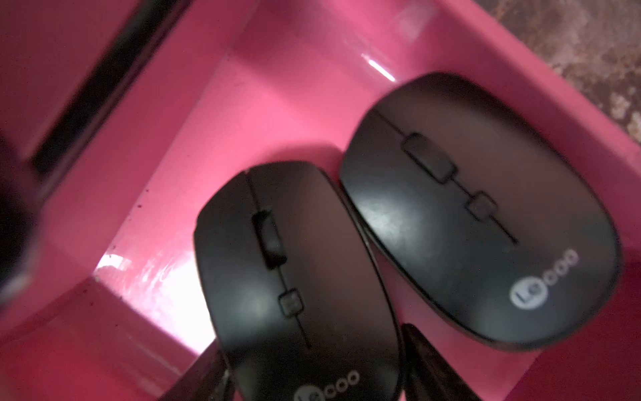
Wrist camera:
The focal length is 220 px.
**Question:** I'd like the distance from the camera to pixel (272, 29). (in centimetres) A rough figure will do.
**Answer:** 9 cm

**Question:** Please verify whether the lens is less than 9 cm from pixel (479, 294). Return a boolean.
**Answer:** True

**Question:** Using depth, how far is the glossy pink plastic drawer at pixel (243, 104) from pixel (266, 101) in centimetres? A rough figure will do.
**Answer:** 1 cm

